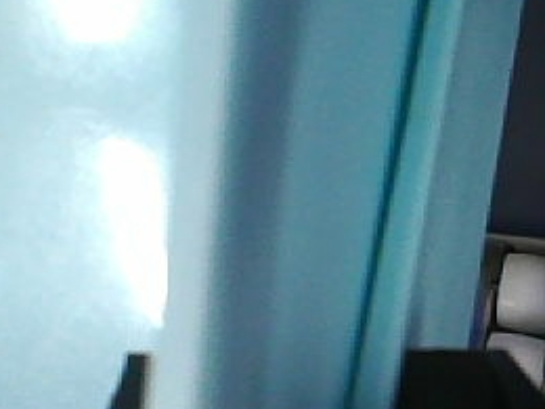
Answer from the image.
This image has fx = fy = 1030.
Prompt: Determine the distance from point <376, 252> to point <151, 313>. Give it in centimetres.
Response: 7.9

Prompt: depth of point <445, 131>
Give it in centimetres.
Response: 10.9

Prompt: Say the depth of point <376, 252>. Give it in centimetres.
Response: 10.0

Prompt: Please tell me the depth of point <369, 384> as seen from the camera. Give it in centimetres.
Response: 9.7

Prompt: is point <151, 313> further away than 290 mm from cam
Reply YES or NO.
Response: NO

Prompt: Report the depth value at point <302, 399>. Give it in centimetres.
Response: 8.6

